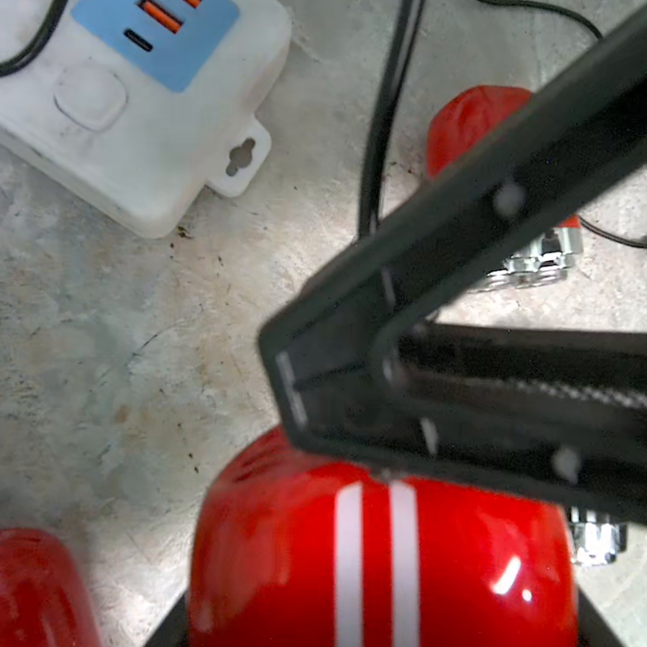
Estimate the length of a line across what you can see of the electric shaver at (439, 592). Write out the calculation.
Physical span ≈ 5.2 cm
Edge pixels: (188, 592), (577, 592)
Apparent span = 577 − 188 = 389 px
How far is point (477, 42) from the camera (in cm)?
22.4
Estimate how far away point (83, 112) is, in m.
0.138
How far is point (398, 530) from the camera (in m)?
0.065
